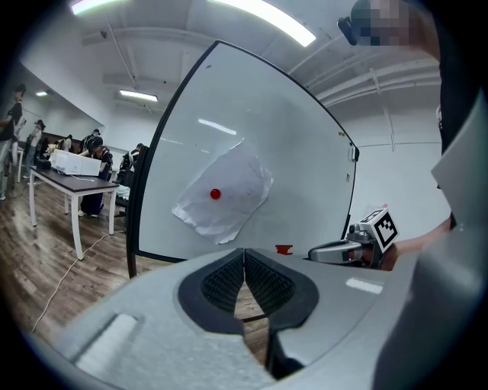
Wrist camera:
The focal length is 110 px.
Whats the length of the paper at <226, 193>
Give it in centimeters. 30.2
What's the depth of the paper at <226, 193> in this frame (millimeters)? 354
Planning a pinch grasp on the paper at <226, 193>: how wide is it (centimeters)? 21.3
